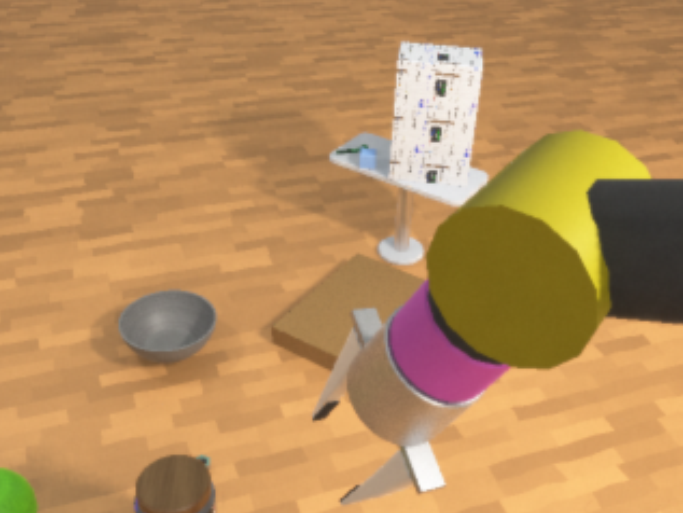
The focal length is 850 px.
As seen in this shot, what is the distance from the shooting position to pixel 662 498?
0.86m

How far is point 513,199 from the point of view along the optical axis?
1.299ft

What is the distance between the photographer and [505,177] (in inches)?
16.78

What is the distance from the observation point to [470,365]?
0.48 meters

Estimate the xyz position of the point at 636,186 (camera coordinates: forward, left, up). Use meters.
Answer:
(0.401, -0.143, 0.034)

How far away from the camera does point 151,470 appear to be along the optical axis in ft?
2.46

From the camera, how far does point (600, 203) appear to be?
0.40 m

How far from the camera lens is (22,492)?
77.1 centimetres

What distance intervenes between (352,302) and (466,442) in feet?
0.78

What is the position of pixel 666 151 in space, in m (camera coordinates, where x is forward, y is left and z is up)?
(1.485, -0.586, 0.188)

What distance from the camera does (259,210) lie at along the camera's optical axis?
127.8cm
